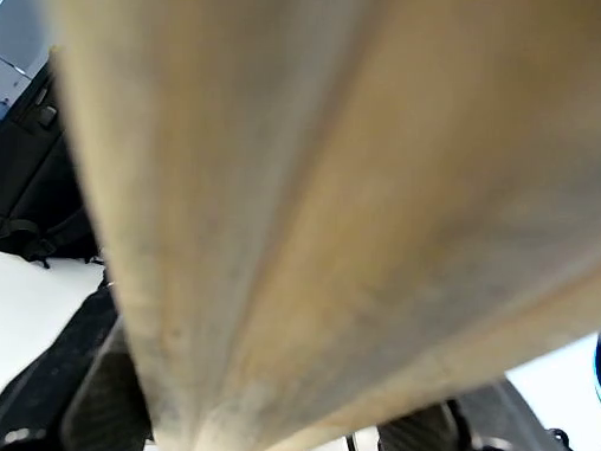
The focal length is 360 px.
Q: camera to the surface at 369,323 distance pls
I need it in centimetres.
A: 5.9 cm
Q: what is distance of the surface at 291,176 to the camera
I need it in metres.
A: 0.067 m
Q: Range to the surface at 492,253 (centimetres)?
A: 6.4 cm
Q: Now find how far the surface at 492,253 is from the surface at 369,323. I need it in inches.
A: 1.0 in
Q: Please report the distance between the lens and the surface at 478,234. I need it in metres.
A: 0.062 m
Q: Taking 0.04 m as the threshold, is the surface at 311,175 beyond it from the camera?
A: yes
